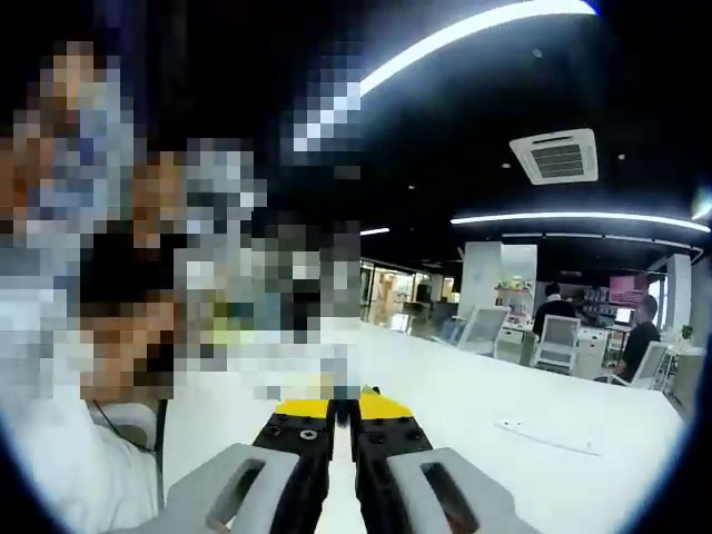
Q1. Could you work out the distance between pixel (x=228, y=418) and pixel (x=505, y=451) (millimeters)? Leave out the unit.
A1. 498

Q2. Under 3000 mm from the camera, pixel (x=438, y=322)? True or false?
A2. false

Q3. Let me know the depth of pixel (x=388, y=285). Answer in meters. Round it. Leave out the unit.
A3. 5.68

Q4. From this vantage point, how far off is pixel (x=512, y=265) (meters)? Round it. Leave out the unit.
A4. 3.23

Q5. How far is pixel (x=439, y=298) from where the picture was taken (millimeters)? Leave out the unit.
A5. 5503

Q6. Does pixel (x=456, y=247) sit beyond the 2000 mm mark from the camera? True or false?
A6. true

